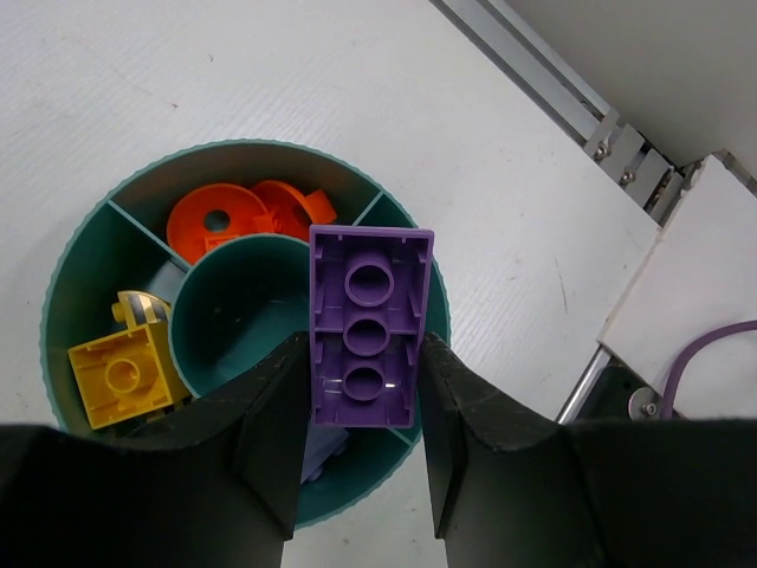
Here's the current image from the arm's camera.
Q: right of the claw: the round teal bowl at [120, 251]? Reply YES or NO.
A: NO
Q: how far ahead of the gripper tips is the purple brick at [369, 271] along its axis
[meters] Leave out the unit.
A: 0.009
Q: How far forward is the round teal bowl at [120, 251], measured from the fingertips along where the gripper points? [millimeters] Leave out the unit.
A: 51
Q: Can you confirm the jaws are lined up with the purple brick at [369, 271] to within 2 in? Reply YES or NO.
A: YES
